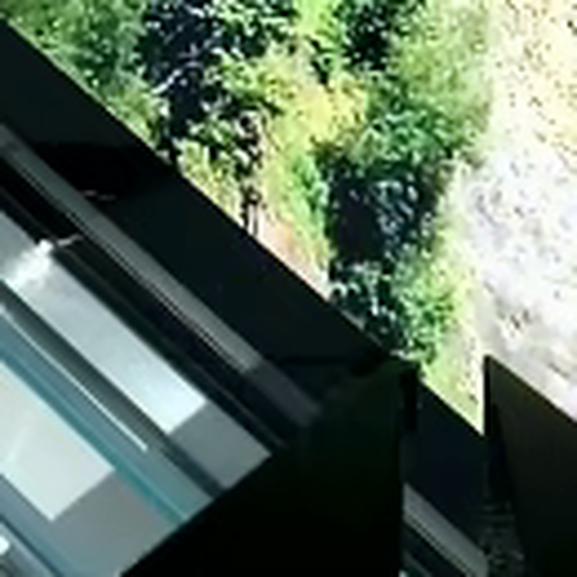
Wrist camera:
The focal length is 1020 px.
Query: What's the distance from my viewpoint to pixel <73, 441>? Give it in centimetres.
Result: Roughly 44.1 centimetres.
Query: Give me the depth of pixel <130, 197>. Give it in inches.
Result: That's 17.0 inches.
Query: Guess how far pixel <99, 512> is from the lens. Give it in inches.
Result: That's 17.3 inches.
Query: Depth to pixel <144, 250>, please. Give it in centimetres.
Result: Approximately 43.3 centimetres.
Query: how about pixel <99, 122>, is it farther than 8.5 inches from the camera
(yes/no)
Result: Yes.
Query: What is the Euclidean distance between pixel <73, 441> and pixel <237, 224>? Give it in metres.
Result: Roughly 0.119 metres in a straight line.
